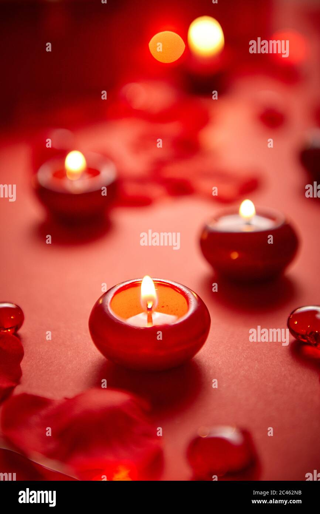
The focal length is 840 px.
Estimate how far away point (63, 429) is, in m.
0.443
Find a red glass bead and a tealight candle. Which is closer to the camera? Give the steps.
Red glass bead: at (221, 452), depth ≈ 42.8 cm
Tealight candle: at (149, 324), depth ≈ 47.5 cm
Comparison: 42.8 < 47.5
Closer to the camera: red glass bead
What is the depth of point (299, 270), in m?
0.584
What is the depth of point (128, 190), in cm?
70.5
